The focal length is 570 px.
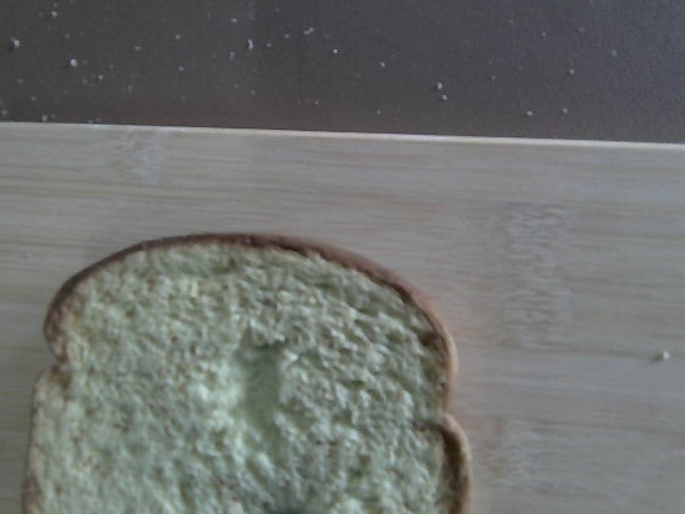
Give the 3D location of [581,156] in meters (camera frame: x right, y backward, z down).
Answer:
(0.063, -0.149, -0.027)

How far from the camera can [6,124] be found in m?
0.169

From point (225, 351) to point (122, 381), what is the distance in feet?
0.092

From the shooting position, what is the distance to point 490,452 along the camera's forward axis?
154 mm

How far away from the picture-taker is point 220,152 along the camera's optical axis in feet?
0.525

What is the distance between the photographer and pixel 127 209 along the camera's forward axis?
16.4 cm

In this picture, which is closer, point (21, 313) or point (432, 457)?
point (432, 457)

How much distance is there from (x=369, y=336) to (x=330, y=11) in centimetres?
9.8

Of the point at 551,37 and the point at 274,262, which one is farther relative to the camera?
the point at 551,37

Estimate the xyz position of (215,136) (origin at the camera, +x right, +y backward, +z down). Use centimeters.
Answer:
(-3.6, -16.0, -3.4)

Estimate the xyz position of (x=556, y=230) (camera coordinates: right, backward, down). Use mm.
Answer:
(57, -150, -7)

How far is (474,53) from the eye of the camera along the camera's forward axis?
166mm

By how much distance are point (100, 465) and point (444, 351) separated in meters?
0.093

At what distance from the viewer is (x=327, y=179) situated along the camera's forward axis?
15.7cm

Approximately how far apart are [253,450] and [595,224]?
0.106m

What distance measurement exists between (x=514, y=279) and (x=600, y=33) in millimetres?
76

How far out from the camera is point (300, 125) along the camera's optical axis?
0.567ft

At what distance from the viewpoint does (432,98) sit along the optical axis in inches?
6.60

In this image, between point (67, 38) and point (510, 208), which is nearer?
point (510, 208)

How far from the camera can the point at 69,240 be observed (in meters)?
0.166
